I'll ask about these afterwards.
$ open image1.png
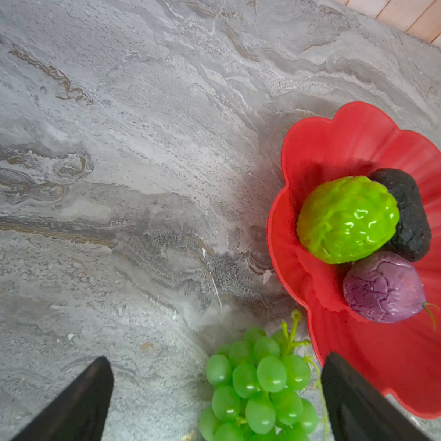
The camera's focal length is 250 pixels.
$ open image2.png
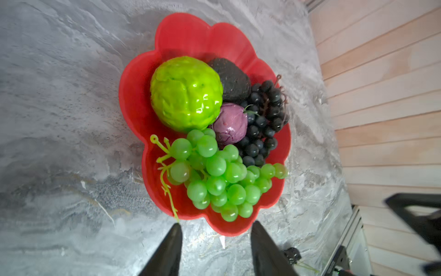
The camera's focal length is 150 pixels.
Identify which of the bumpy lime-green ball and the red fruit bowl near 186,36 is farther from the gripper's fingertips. The red fruit bowl.
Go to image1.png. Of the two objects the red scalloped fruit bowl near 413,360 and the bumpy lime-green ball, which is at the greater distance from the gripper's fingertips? The red scalloped fruit bowl.
